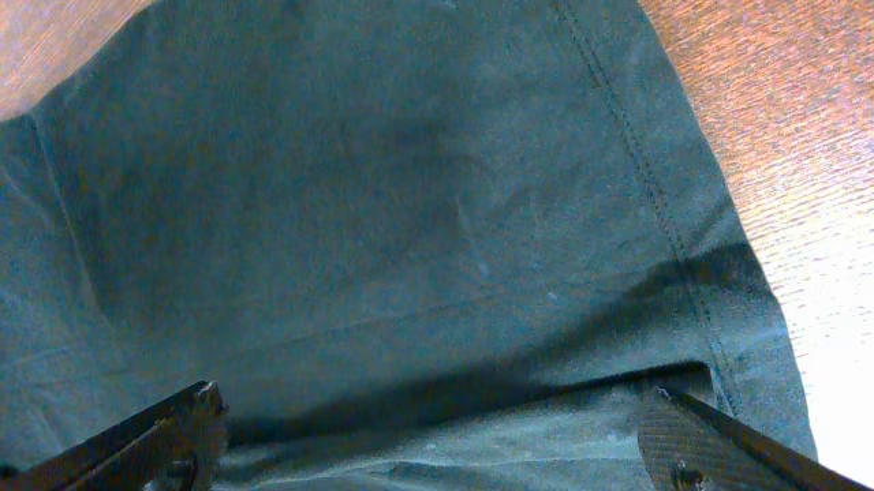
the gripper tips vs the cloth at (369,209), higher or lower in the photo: lower
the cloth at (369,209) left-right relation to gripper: left
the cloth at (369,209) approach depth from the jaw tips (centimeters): 12.8
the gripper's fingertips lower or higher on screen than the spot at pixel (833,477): higher
